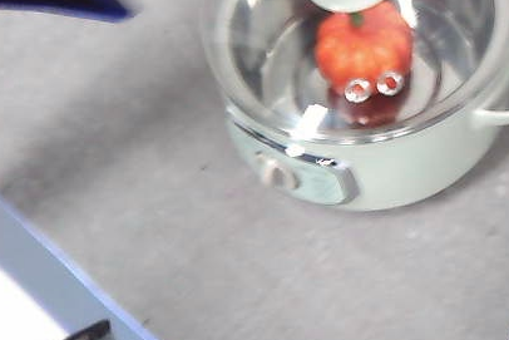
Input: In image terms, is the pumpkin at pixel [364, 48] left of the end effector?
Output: no
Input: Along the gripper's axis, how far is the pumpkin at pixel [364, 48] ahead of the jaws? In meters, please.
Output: 0.349 m
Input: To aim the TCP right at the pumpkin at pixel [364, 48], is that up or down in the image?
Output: up
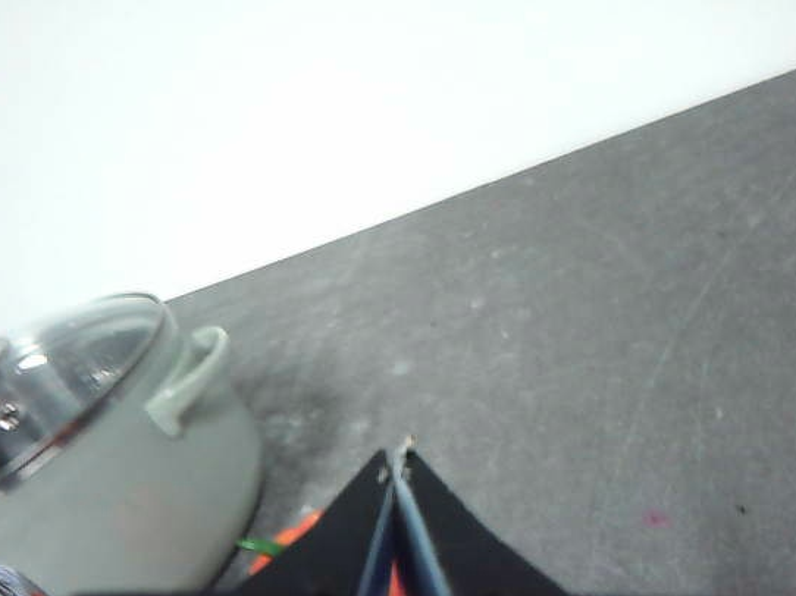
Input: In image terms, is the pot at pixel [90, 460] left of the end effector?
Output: yes
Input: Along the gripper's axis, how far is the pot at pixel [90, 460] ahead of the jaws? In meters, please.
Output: 0.167 m
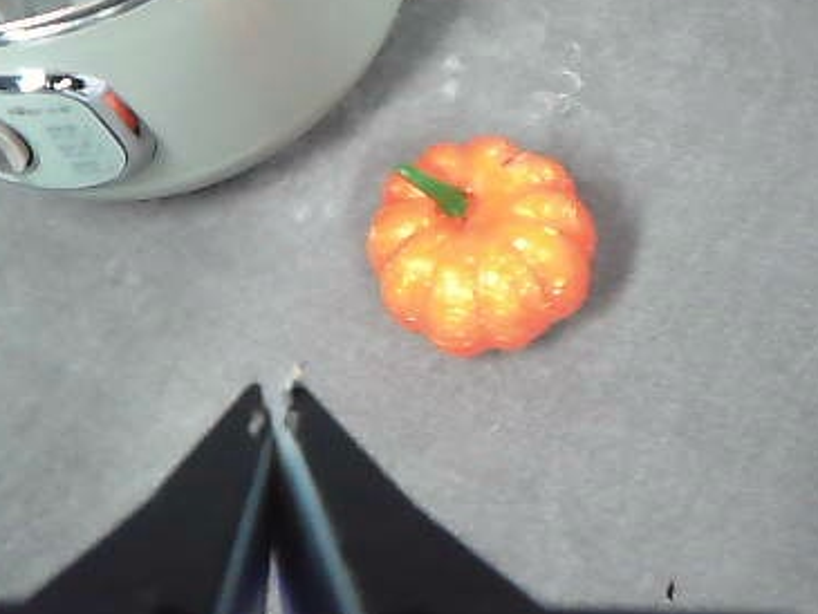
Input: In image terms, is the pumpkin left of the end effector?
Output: no
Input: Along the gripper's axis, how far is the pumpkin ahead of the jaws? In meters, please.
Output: 0.218 m
